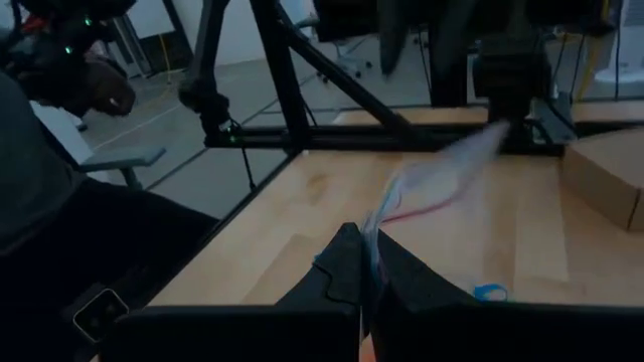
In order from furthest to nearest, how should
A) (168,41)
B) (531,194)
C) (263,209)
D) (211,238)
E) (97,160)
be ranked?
(168,41), (97,160), (263,209), (211,238), (531,194)

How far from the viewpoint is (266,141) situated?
71.4cm

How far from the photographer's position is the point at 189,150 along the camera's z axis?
9.775 ft

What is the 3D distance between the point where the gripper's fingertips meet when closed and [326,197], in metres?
0.39

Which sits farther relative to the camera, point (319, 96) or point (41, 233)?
point (319, 96)

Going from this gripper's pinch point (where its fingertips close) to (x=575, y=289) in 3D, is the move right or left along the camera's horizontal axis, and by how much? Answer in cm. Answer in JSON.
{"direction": "right", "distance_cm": 20.9}

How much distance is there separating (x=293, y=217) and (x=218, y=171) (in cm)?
217.9

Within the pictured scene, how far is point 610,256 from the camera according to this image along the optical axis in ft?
0.99

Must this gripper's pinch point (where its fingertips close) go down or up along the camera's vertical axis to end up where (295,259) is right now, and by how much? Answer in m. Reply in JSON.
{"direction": "down", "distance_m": 0.076}

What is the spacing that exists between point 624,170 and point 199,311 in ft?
1.39

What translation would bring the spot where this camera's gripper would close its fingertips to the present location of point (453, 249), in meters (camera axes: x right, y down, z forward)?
(0.128, 0.055, 0.244)

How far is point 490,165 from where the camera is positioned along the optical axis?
47.0 cm

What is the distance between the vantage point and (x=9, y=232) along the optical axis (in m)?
0.61

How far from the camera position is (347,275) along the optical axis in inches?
2.74

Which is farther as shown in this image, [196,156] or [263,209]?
[196,156]

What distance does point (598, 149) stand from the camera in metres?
0.36

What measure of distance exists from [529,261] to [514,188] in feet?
0.42

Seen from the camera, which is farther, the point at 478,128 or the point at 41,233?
the point at 41,233

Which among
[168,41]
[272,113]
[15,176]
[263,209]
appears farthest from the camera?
[168,41]

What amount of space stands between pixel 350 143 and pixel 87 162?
834 mm

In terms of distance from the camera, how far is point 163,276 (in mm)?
424

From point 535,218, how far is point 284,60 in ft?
1.48

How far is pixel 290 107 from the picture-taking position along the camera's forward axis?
62.1 centimetres

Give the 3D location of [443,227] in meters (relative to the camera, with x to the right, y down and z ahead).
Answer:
(0.139, 0.054, 0.385)

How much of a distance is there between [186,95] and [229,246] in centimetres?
42.3

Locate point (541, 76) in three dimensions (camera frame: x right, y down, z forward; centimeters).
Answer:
(27.7, -13.5, 41.4)

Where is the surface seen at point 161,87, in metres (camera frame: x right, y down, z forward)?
(-2.431, -1.401, 4.827)
